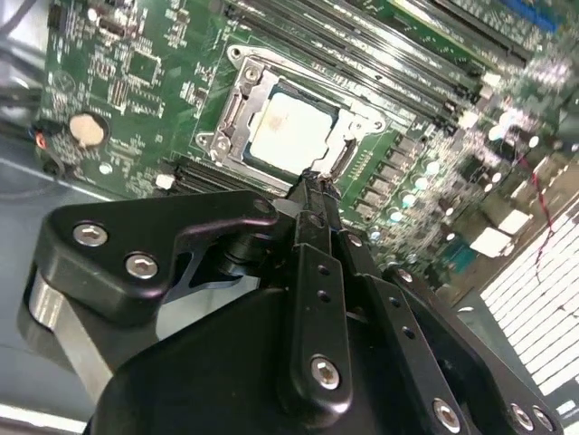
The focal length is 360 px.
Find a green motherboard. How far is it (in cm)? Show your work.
Position in the image: (437, 77)
Opposite edges: (45, 134), (561, 134)
Span in the image = 561 - 45 = 516 px
Physical span ≈ 31.6 cm
Distance from the camera = focal length × physical span / span in the image = 360 × 31.6 / 516 = 22.0 cm
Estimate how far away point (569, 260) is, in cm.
19.9
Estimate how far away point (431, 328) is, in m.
0.10
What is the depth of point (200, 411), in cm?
5.4
